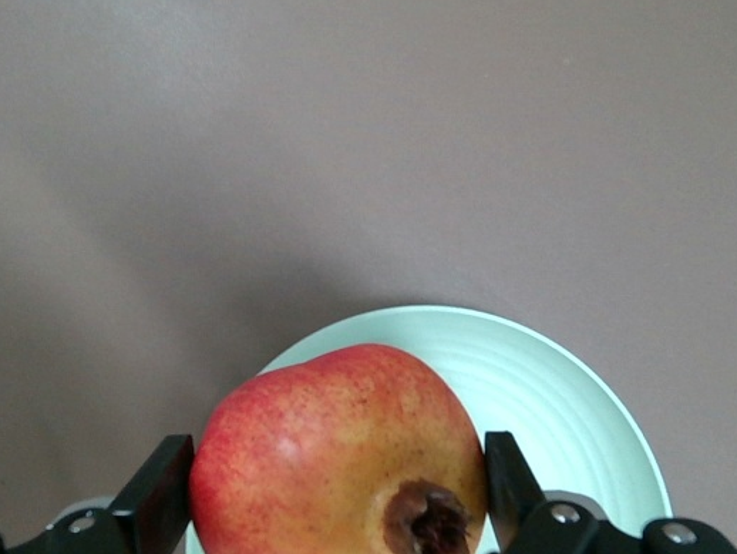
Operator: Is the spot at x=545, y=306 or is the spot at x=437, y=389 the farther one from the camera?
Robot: spot at x=545, y=306
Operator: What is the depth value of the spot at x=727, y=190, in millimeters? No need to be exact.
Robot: 283
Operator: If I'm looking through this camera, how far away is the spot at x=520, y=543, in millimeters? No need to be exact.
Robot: 96
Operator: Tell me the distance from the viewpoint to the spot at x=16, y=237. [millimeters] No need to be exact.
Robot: 299
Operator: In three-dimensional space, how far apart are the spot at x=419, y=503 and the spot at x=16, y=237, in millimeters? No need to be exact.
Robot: 279
